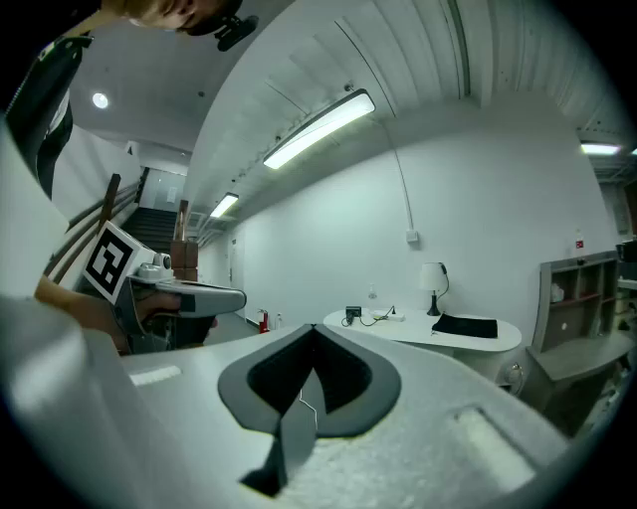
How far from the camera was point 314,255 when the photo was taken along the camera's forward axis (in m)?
1.699

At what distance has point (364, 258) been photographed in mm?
1317

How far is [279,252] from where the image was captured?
2.131 meters

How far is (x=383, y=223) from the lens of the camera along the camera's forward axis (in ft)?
3.992

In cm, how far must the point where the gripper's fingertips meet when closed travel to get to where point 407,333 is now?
81.6

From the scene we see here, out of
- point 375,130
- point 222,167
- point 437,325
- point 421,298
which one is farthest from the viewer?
point 222,167

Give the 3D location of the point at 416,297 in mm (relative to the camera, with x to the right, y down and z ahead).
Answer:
(764, 347, 1018)

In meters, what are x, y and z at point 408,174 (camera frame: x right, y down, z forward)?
(0.767, -0.666, 1.076)

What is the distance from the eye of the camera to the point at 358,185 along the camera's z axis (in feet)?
4.520

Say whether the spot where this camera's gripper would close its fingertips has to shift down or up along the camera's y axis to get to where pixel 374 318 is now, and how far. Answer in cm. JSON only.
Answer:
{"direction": "down", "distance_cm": 40.1}

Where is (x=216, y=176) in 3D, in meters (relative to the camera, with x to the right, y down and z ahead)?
(-1.589, -1.205, 1.953)

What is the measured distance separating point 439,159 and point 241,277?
3.578m

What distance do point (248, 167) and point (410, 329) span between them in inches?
98.64

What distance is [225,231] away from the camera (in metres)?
3.846

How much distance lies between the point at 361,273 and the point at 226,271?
369.0 cm

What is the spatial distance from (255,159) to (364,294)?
2.118m

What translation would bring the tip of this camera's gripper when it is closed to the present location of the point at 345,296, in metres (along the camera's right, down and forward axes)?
(0.280, 0.373, 1.310)

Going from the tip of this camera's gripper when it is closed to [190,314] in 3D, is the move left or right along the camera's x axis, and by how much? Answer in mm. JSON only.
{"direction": "left", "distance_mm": 127}

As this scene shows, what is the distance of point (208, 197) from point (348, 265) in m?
2.946

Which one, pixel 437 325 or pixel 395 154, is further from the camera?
pixel 395 154

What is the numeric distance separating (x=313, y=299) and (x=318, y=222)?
88.9 cm

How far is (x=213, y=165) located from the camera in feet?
5.581

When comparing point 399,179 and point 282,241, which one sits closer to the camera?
point 399,179

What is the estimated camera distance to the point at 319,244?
1654mm

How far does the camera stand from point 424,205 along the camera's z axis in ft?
3.289

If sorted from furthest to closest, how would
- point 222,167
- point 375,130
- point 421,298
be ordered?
point 222,167 → point 375,130 → point 421,298
